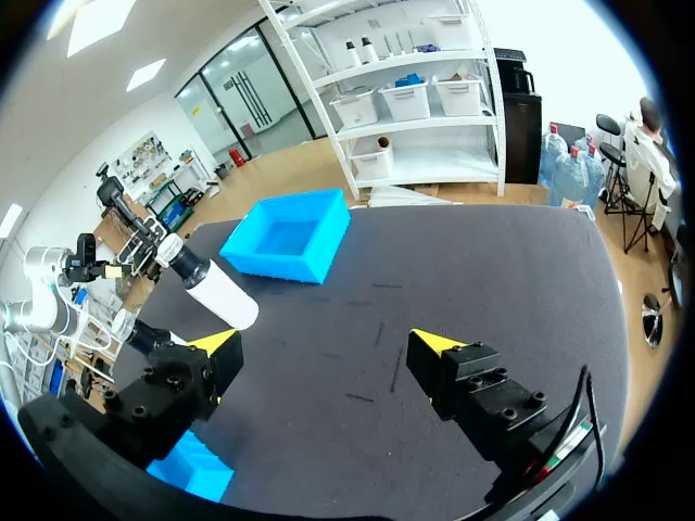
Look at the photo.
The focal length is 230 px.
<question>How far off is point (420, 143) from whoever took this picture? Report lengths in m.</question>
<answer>1.68 m</answer>
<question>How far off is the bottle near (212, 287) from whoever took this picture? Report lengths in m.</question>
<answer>0.30 m</answer>
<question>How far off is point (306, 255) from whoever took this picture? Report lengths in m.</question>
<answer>0.33 m</answer>
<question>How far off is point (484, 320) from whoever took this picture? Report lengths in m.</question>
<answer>0.24 m</answer>
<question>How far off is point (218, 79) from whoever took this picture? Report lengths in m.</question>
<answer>2.84 m</answer>
